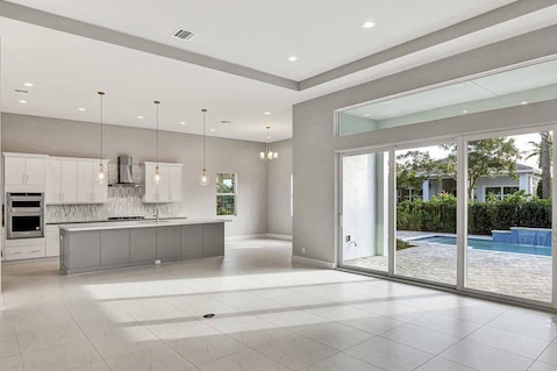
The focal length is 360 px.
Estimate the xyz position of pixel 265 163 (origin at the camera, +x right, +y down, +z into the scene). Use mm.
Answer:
(-485, -757, 12701)

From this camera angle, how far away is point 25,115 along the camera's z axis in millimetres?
7952

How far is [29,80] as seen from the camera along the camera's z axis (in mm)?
5746

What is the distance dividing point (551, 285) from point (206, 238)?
19.6 feet

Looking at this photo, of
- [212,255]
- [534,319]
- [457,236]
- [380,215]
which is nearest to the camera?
[534,319]

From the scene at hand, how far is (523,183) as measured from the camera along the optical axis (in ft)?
15.8

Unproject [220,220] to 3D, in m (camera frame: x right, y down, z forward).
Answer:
(-1.35, 0.80, 8.15)

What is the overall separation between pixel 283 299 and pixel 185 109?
4984mm

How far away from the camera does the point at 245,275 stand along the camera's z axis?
6337 millimetres

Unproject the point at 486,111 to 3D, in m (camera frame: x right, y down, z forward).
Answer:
(2.76, -0.98, 5.10)

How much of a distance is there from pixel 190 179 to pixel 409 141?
6.76 meters

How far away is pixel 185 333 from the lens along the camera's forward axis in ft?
11.6

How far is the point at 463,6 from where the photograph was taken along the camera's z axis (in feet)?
14.2

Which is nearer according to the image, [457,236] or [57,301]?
[57,301]

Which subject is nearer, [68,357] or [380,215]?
[68,357]

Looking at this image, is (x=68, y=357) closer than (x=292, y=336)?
Yes

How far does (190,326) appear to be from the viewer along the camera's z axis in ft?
12.2

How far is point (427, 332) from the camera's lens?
373cm

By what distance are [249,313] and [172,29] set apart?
12.0 ft

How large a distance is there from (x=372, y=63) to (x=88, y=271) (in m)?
5.91

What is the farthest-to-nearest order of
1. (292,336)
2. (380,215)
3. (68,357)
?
1. (380,215)
2. (292,336)
3. (68,357)

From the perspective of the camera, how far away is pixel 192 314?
4.10m

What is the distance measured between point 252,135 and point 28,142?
6006 mm
